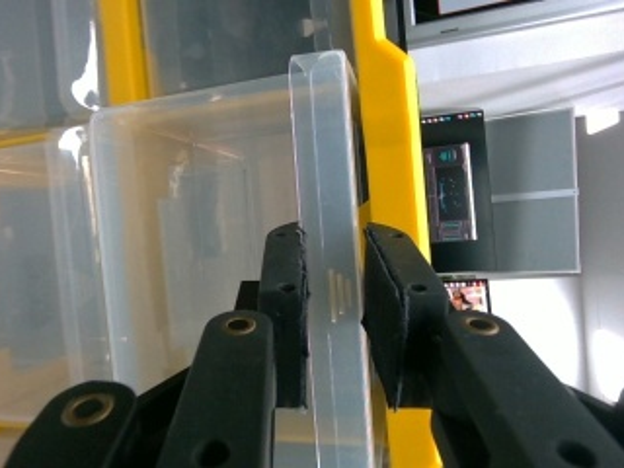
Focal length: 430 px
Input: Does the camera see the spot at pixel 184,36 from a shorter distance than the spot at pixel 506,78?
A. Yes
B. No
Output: A. Yes
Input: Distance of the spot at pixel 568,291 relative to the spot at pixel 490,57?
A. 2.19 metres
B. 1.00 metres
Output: A. 2.19 metres
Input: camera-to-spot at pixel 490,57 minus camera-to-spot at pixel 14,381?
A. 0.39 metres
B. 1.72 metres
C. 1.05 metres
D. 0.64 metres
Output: C. 1.05 metres
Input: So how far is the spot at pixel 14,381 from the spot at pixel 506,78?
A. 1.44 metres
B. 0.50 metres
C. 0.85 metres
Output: A. 1.44 metres
